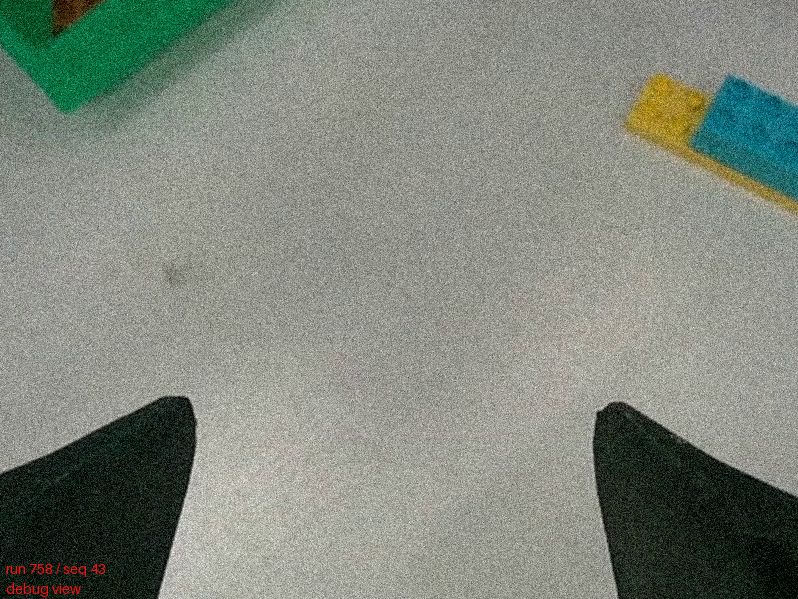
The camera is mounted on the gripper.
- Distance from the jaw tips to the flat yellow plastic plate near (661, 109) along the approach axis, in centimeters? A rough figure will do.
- 23 cm
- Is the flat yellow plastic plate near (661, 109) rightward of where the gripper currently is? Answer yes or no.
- yes
